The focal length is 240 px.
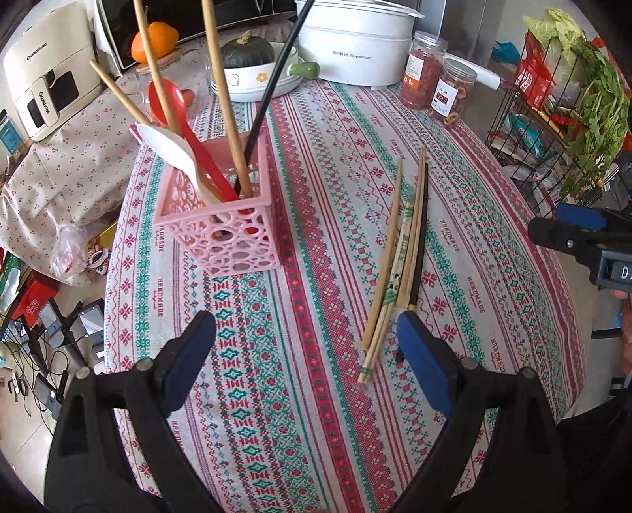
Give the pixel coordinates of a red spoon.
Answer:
(205, 159)

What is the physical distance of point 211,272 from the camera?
0.21 metres

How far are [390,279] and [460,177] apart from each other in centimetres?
19.7

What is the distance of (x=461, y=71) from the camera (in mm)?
230

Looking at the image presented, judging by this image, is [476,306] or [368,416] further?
[476,306]

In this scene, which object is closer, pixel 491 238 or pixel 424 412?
pixel 424 412

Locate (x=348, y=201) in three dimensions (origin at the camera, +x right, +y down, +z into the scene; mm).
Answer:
(47, -51, 256)

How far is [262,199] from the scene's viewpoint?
0.434ft

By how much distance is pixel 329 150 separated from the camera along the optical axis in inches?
11.53

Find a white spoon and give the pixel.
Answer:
(170, 146)

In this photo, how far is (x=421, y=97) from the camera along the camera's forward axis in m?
0.33

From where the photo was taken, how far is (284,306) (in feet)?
0.67

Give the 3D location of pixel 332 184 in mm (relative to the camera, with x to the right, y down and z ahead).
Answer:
(31, -72, 267)

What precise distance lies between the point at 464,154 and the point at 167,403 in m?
0.43

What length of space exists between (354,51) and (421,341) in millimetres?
421

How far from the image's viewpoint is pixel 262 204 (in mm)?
132

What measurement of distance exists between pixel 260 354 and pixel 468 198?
0.980 feet

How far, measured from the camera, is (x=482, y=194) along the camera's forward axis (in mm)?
262

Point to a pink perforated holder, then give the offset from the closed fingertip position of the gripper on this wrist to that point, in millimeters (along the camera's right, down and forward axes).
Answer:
(221,221), offset (-53, -52, 17)

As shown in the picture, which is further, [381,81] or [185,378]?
[381,81]
